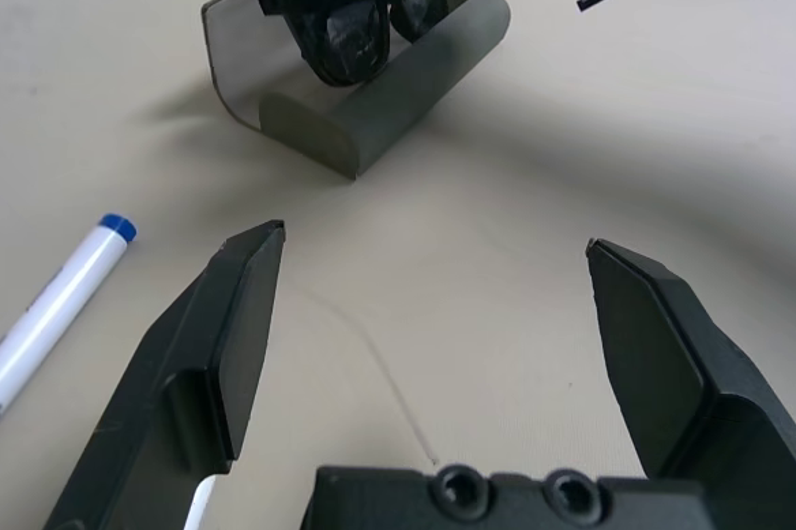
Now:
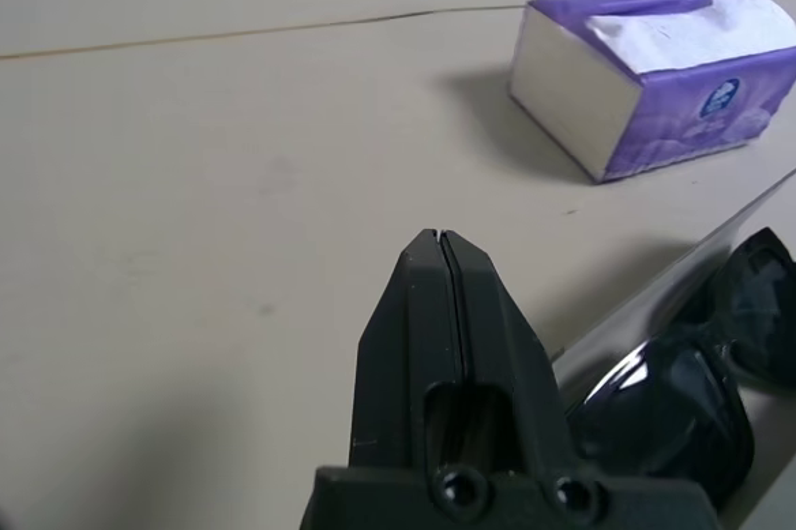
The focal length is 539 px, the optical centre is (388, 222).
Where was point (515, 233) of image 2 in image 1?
hidden
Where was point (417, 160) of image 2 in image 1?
out of view
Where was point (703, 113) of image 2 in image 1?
out of view
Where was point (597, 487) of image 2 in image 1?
on the gripper
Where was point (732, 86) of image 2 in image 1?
out of view
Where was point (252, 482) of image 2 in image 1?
[35, 180]
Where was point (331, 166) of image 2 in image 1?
[75, 4]
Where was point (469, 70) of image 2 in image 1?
out of view
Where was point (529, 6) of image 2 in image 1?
out of view
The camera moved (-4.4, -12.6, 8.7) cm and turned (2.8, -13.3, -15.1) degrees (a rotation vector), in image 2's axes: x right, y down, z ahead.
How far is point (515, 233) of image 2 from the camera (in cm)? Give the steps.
Match in image 1: hidden, so can't triangulate
Estimated depth: about 26.2 cm
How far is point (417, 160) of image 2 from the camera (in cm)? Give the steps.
Match in image 1: out of view, so can't triangulate
Estimated depth: about 29.4 cm
